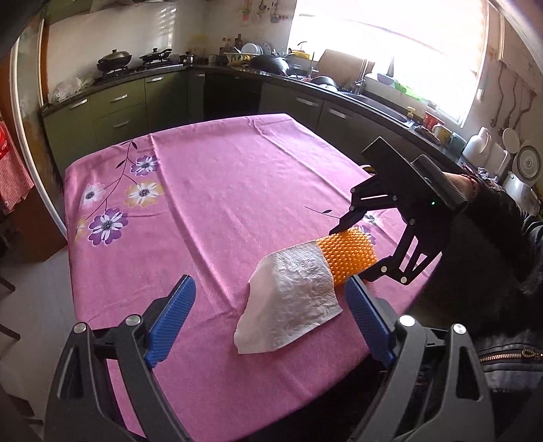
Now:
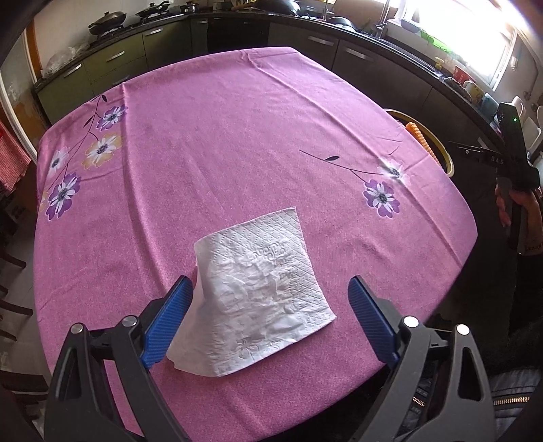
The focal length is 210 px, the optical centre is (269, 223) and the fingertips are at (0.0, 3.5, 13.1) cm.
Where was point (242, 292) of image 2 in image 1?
[291, 286]
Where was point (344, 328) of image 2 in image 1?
[348, 317]
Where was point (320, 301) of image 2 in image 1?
[334, 299]
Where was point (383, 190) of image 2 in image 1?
[363, 231]
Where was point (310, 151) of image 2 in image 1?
[312, 207]
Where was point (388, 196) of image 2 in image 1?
[366, 234]
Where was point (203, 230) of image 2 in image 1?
[250, 260]
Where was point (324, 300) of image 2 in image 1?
[336, 299]
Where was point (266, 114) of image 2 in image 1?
[277, 178]
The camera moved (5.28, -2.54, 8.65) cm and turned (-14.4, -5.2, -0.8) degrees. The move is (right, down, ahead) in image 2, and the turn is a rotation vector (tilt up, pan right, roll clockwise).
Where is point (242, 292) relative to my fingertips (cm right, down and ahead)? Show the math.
In image 1: (291, 286)
Lens distortion: small
Corrected for the turn = (291, 286) rotated by (14.4, 5.2, 0.8) degrees = (309, 232)
Parallax in x = 309 - 242 = 67 px
Pixels from centre = 309 - 269 = 40 px
Depth = (focal length * move right - pixels from centre * move ahead) / parallax = (210 * 5.28 - 40 * 8.65) / 67 = (1108.8 - 346) / 67 = 762.8 / 67 = 11.4 cm
Right of the camera ≈ -1.6 cm
Down from the camera ≈ 3.9 cm
From the fingertips = (right, down, depth) - fingertips = (-1.6, 3.9, 11.4) - (0.0, 3.5, 13.1) = (-1.6, 0.4, -1.7) cm
Between the fingers? yes
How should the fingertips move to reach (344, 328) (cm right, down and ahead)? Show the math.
In image 1: (348, 317)
Lens distortion: noticeable, but triangulation still works here
Corrected for the turn = (348, 317) rotated by (14.4, 5.2, 0.8) degrees = (363, 262)
Parallax in y = 262 - 328 = -66 px
Pixels from centre = 262 - 223 = 39 px
Depth = (focal length * move down - pixels from centre * move ahead) / parallax = (210 * (-2.54) - 39 * 8.65) / (-66) = (-533.4 - 337.35) / (-66) = -870.75 / (-66) = 13.2 cm
Right of the camera ≈ 5.5 cm
Down from the camera ≈ 7.7 cm
From the fingertips = (right, down, depth) - fingertips = (5.5, 7.7, 13.2) - (0.0, 3.5, 13.1) = (5.5, 4.2, 0.1) cm
Between the fingers? no
